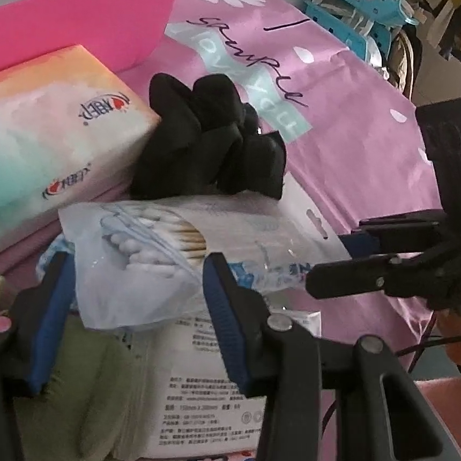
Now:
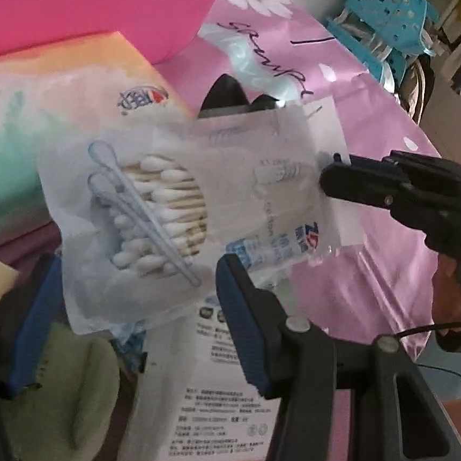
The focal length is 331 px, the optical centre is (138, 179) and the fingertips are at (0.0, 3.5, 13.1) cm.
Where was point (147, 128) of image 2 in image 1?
[110, 136]
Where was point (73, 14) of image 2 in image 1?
[34, 35]
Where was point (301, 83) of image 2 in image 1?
[275, 70]
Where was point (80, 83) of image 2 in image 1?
[45, 100]
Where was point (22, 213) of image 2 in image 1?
[2, 228]
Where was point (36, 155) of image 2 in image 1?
[7, 172]
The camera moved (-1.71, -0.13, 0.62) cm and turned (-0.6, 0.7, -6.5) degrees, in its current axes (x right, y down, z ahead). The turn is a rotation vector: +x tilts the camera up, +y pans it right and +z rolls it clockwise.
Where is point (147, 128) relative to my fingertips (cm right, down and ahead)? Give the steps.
Same point in image 1: (110, 136)
Lens distortion: small
Without the rotation = (110, 136) rotated by (0.6, -0.7, 6.5) degrees = (111, 129)
Shift in x = 111 - 147 = -36 px
Pixels from centre = 111 - 138 = -27 px
Depth = (focal length × move right - pixels from centre × move ahead) / shift = (331 × (-1.71) - (-27) × 0.62) / (-36) = (-566.01 - (-16.74)) / (-36) = -549.27 / (-36) = 15.3 cm
Right of the camera = (x - centre x) × depth / focal length = (147 - 138) × 15.3 / 331 = 0.4 cm
Down from the camera = (y - centre y) × depth / focal length = (128 - 179) × 15.3 / 331 = -2.4 cm
From the fingertips = (right, down, depth) - fingertips = (0.4, -2.4, 15.3) - (0.0, 3.5, 13.1) = (0.4, -5.9, 2.2) cm
Between the fingers? no
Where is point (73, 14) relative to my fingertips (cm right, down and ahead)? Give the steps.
Same point in image 1: (34, 35)
Lens distortion: too large to triangulate
Estimated depth ≈ 16.7 cm
Right of the camera ≈ -3.7 cm
Down from the camera ≈ -9.3 cm
From the fingertips = (right, down, depth) - fingertips = (-3.7, -9.3, 16.7) - (0.0, 3.5, 13.1) = (-3.7, -12.8, 3.6) cm
Between the fingers? no
